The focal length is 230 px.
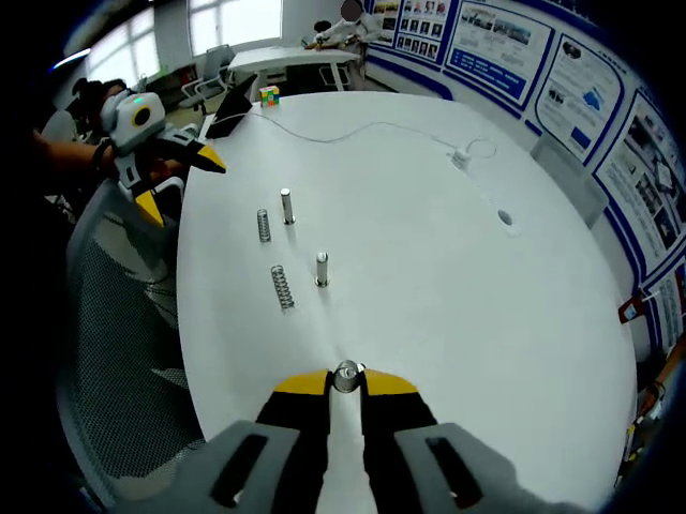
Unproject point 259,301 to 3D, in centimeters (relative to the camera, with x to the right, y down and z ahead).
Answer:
(-10.4, 4.3, 25.6)

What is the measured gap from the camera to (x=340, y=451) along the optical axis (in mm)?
179

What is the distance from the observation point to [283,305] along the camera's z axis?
25.5 cm

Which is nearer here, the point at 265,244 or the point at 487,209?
the point at 265,244

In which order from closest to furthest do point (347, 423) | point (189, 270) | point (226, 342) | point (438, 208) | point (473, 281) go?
1. point (347, 423)
2. point (226, 342)
3. point (189, 270)
4. point (473, 281)
5. point (438, 208)

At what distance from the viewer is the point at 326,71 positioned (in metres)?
1.609

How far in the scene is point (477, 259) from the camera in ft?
1.042

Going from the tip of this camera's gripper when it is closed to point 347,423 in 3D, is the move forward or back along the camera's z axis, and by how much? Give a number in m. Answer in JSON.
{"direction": "forward", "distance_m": 0.071}

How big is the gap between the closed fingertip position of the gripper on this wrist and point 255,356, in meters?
0.149

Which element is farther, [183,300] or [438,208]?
[438,208]

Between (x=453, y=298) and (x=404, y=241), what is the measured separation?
0.107m

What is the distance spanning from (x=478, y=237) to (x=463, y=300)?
13.3cm

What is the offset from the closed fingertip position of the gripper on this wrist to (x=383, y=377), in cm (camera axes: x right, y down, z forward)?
(1.2, -1.2, -3.4)

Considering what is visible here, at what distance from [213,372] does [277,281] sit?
5.43 inches

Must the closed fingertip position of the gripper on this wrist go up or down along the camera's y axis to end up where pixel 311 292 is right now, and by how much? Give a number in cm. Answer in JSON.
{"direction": "up", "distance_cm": 2.9}

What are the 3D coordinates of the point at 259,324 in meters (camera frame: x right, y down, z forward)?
(-0.100, 0.069, 0.242)

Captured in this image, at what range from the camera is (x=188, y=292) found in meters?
0.248

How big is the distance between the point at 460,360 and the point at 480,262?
6.35 inches

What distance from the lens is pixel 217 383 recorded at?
20.0 centimetres

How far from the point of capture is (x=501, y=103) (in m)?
1.347

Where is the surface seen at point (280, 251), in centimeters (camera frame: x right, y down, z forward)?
(-8.8, -1.9, 29.2)

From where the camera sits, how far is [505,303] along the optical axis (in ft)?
0.930

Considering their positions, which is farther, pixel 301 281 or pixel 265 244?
pixel 265 244

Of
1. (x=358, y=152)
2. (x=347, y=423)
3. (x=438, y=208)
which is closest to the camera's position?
(x=347, y=423)

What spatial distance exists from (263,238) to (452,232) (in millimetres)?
291

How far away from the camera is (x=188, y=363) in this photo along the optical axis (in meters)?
0.205

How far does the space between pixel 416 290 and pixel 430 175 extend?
0.265 m
